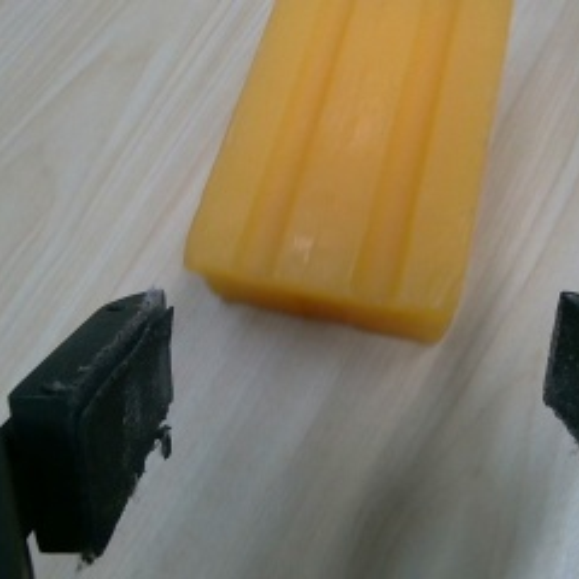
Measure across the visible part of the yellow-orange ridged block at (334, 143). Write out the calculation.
Real span ≈ 6.8 cm
Edges: (233, 123), (482, 173)
Span in pixels = √((482 − 233)² + (173 − 123)²) = 254 px
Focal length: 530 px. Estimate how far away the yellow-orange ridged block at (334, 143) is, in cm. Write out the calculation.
Distance = focal length × real span / span in pixels = 530 × 6.8 / 254 = 14.2 cm
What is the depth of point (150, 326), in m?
0.09
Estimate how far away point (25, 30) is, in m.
0.22
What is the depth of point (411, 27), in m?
0.15
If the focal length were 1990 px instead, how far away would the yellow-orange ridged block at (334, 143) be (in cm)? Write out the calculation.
Distance = focal length × real span / span in pixels = 1990 × 6.8 / 254 = 53.3 cm
